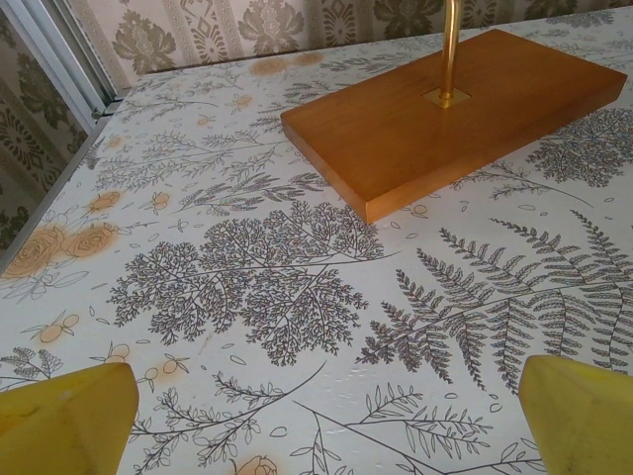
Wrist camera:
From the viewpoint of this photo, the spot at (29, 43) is 0.37 metres away.
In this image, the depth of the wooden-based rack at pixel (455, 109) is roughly 0.26 metres.
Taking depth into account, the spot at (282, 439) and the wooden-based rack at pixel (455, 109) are 0.23 metres apart.
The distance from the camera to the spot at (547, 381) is 0.08 metres.
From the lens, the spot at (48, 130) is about 0.39 metres away.
